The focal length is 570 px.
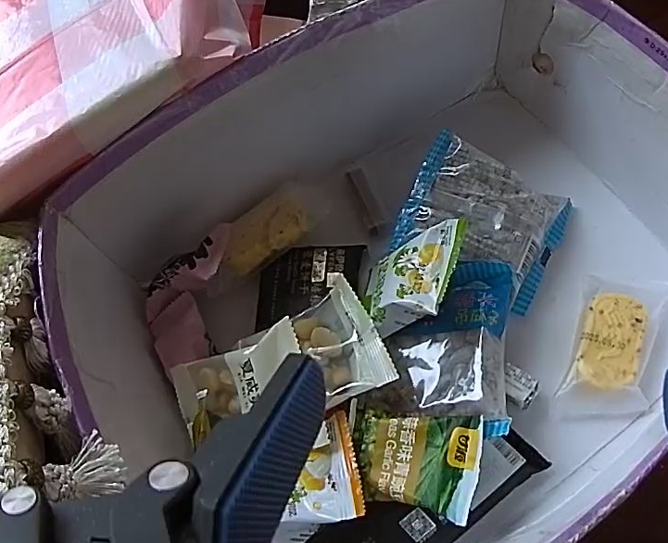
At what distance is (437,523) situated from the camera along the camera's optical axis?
260mm

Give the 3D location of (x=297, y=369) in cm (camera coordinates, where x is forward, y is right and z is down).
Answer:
(11.2, -0.8, 1.9)

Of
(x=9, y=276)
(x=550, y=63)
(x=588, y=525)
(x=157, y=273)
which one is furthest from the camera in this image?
(x=157, y=273)

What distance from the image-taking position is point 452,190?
318mm

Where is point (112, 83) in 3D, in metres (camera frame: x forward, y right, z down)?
(0.249, -0.110, -0.083)

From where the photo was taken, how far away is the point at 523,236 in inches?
11.78

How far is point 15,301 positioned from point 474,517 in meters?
0.23

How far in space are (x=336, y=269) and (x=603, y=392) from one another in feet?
0.53

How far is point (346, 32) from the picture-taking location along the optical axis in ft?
0.94

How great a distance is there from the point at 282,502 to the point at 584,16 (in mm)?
290

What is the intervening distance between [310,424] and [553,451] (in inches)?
8.10

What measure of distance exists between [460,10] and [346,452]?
251 mm

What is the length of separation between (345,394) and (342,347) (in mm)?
24

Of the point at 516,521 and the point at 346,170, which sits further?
the point at 346,170

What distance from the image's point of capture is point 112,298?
30.4 cm

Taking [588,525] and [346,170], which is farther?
[346,170]

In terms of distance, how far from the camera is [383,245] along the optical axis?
341mm

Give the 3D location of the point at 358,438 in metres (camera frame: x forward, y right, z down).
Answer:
(0.275, 0.009, 0.082)

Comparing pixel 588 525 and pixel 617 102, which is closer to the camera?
pixel 588 525

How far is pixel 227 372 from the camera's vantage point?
29.3 cm

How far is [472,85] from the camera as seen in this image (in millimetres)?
371

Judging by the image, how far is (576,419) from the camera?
0.28 metres

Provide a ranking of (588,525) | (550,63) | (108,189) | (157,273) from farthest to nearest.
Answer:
(157,273) > (550,63) > (108,189) > (588,525)
